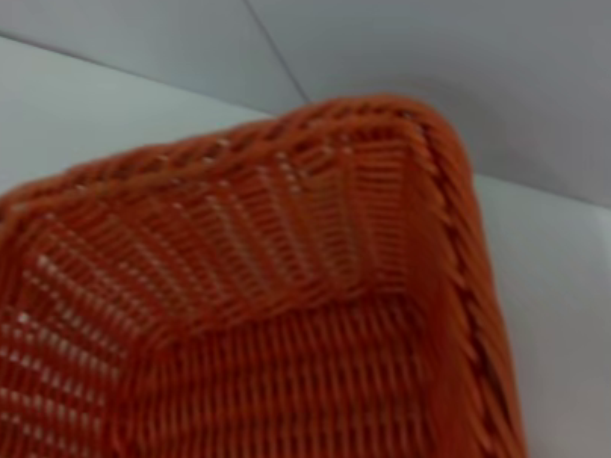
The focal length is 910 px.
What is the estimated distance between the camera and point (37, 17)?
534 millimetres

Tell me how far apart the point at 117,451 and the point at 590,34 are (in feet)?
0.801

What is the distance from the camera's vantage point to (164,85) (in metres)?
0.510

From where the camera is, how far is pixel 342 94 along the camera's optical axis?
399 mm

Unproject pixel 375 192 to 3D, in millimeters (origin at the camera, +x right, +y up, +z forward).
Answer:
(25, 13, 323)

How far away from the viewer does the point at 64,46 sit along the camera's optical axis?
0.547 m

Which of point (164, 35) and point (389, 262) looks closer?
point (389, 262)

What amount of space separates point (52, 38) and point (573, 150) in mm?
339

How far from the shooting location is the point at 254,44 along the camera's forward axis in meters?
0.407

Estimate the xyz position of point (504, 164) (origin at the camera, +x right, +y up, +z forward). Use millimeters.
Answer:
(81, 27, 373)

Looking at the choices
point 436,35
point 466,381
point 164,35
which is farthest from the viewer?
point 164,35

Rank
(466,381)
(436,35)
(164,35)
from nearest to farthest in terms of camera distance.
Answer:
(466,381) → (436,35) → (164,35)

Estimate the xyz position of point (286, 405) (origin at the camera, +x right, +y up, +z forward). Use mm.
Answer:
(-7, -69, 361)

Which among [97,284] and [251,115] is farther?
[251,115]

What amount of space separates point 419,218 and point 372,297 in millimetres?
66

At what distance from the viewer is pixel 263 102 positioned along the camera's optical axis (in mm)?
454

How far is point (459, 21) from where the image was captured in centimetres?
30.9

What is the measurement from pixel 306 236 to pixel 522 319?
3.46 inches

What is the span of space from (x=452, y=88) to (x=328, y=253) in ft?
0.259

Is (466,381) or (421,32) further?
(421,32)

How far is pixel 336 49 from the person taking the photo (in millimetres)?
369

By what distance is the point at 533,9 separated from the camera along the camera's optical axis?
28.3cm

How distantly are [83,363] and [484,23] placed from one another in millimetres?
212
